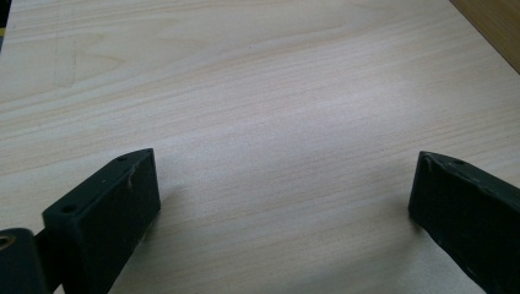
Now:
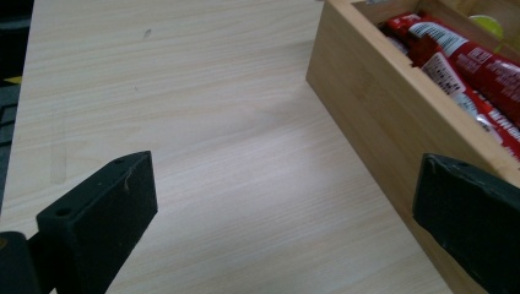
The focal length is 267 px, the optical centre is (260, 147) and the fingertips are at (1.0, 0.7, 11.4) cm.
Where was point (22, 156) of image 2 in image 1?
[18, 49]
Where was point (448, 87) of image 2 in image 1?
out of view
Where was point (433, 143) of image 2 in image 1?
out of view
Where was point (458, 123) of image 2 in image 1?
out of view
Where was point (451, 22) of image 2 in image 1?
out of view
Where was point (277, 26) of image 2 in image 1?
out of view
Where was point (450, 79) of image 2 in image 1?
out of view
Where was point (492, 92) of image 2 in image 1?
out of view
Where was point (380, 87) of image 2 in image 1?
out of view
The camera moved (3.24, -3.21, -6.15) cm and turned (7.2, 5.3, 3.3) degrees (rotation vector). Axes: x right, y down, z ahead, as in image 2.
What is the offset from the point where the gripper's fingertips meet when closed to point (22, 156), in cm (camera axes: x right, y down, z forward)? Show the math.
In image 1: (18, 49)
Lens distortion: small
Without the rotation = (18, 49) rotated by (-7.2, -5.3, -3.3) degrees = (-26, 94)
Parallax in y = 94 - 156 = -62 px
Pixels from centre = 94 - 147 = -53 px
Depth = (focal length * move down - pixels from centre * move ahead) / parallax = (267 * (-3.21) - (-53) * (-6.15)) / (-62) = (-857.07 - 325.95) / (-62) = -1183.02 / (-62) = 19.1 cm
Right of the camera ~ -17.2 cm
Down from the camera ~ 0.6 cm
From the fingertips = (right, down, depth) - fingertips = (-17.2, 0.6, 19.1) - (1.0, 0.7, 11.4) = (-18.2, -0.1, 7.7) cm
Would closing now pinch that exact spot? no
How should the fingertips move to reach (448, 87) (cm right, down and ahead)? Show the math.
In image 1: out of view, so can't triangulate
Depth by eye ~ 13.5 cm
Right of the camera = (x - centre x) * depth / focal length = (448 - 260) * 13.5 / 267 = 9.5 cm
Down from the camera = (y - centre y) * depth / focal length = (87 - 147) * 13.5 / 267 = -3.0 cm
From the fingertips = (right, down, depth) - fingertips = (9.5, -3.0, 13.5) - (1.0, 0.7, 11.4) = (8.5, -3.7, 2.1) cm
Would closing now pinch that exact spot? no
